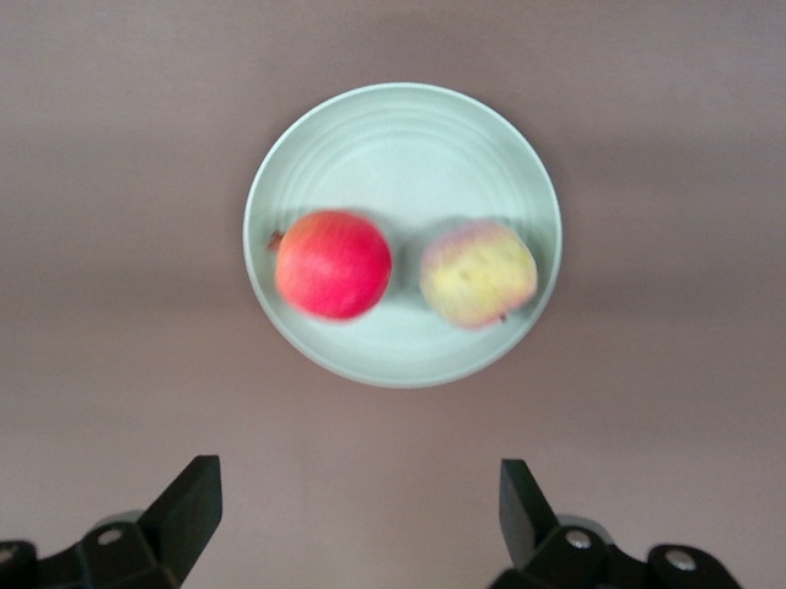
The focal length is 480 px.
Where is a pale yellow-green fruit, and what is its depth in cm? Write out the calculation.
Location: (479, 270)
Edge pixels: (427, 302), (527, 247)
Span in the image = sqrt((527 - 427)^2 + (302 - 247)^2) = 114 px
Real span: about 7.5 cm
Distance = focal length * real span / span in the image = 480 * 7.5 / 114 = 31.6 cm
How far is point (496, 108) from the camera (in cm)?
32.7
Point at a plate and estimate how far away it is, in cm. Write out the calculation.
Location: (419, 158)
Edge pixels: (243, 235), (560, 235)
Span in the image = 560 - 243 = 317 px
Real span: about 23.3 cm
Distance = focal length * real span / span in the image = 480 * 23.3 / 317 = 35.3 cm
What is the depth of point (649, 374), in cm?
40.3
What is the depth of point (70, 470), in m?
0.479
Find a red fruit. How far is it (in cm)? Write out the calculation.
Location: (334, 264)
Edge pixels: (276, 264), (391, 264)
Span in the image = 391 - 276 = 115 px
Real span: about 7.5 cm
Distance = focal length * real span / span in the image = 480 * 7.5 / 115 = 31.3 cm
